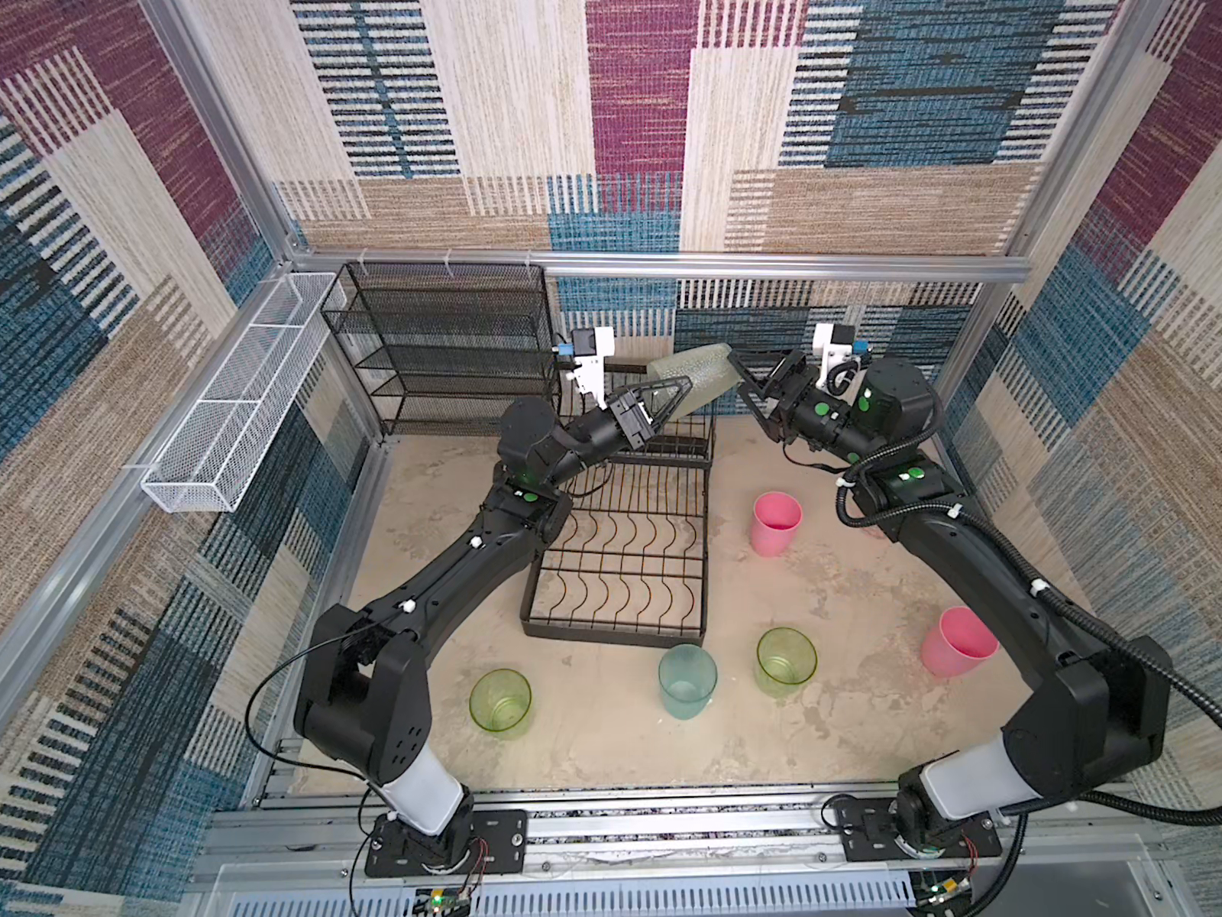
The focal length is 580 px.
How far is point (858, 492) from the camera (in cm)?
60.7
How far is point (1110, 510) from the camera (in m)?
0.809
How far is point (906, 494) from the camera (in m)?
0.568
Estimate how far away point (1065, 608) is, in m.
0.467
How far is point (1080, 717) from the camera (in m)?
0.418
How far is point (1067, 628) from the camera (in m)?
0.453
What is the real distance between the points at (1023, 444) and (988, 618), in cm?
62.5
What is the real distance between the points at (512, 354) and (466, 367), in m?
0.102
